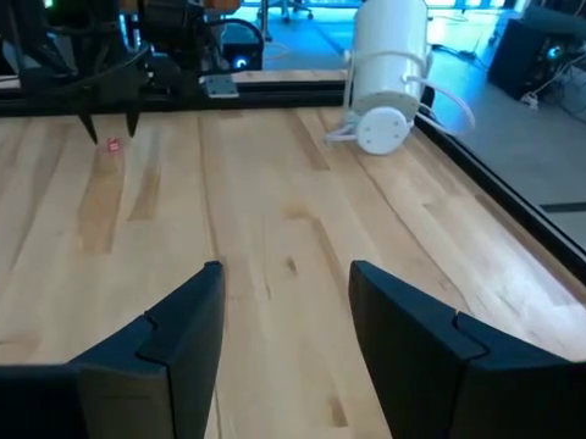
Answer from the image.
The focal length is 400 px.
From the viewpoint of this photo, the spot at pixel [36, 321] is 0.305 m away.
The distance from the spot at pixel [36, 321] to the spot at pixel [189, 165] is 0.268 m.
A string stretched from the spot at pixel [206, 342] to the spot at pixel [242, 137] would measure 0.524 m.
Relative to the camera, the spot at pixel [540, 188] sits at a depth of 2.164 m.
